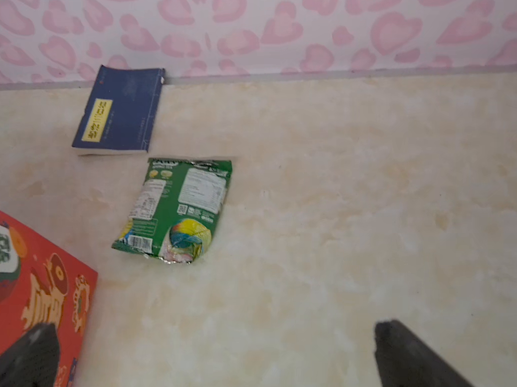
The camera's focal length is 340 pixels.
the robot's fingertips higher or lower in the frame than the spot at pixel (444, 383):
higher
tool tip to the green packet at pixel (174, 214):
36cm
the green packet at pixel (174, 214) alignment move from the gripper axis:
left: 5cm, down: 18cm
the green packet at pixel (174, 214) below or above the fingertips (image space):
above
